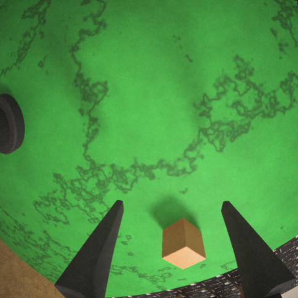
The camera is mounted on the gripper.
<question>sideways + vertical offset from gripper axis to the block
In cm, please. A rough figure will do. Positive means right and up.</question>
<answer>(1, -7)</answer>
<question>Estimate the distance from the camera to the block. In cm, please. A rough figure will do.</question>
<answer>19</answer>
